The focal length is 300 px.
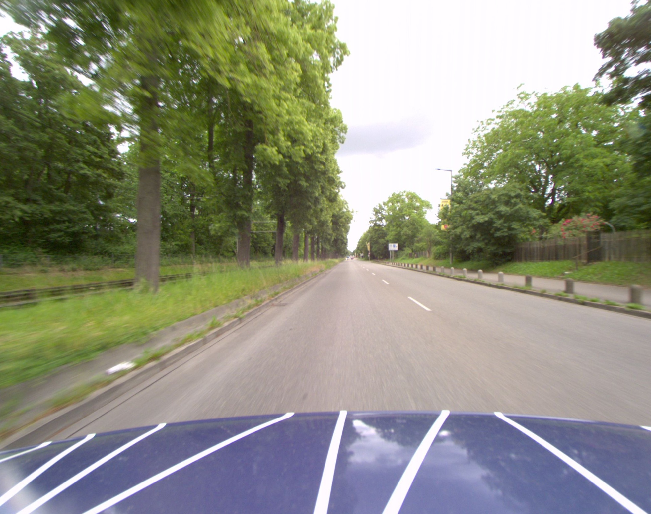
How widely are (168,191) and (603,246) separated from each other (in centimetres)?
3589

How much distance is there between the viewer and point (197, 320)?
265 inches

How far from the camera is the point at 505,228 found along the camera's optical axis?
21387 mm

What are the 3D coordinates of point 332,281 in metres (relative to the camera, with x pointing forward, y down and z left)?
(21.37, 1.70, -0.60)

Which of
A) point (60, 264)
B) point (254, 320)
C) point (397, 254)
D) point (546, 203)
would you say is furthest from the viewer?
point (397, 254)

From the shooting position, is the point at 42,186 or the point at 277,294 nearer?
the point at 277,294

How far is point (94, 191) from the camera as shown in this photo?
2297 cm

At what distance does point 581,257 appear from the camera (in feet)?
53.4

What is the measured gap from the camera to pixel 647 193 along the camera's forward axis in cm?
1062

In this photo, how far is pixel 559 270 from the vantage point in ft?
54.0

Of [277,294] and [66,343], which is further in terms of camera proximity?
[277,294]

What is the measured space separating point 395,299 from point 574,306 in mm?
5742

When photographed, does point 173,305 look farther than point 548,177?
No

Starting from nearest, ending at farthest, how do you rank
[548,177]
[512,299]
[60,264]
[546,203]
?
1. [512,299]
2. [60,264]
3. [548,177]
4. [546,203]

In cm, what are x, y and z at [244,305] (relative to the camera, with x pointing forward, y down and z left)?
(932, 147, 242)

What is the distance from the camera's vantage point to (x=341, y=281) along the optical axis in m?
20.5

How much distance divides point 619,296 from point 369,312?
29.7 feet

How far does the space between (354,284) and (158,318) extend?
1305cm

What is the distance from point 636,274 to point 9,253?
31998mm

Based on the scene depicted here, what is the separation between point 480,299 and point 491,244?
46.5ft

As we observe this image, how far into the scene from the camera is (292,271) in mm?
19734

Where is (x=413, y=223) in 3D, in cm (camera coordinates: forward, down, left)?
(6977, -794, -2107)

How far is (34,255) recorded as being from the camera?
19673 mm
